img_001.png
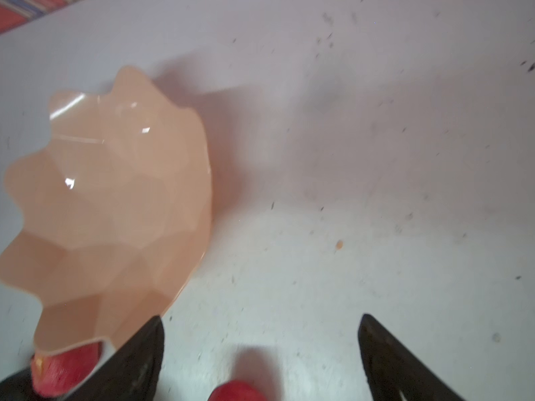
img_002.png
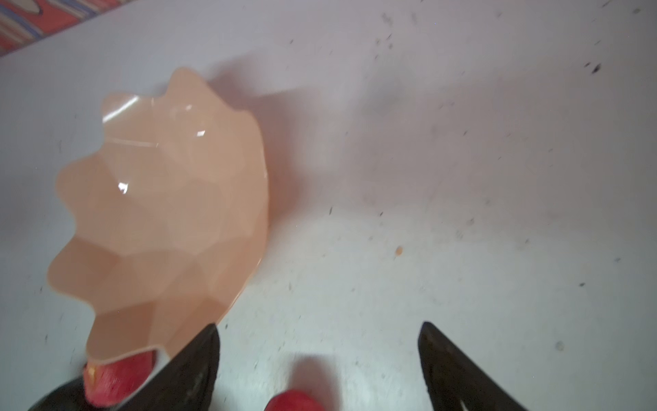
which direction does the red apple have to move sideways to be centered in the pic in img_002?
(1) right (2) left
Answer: (1)
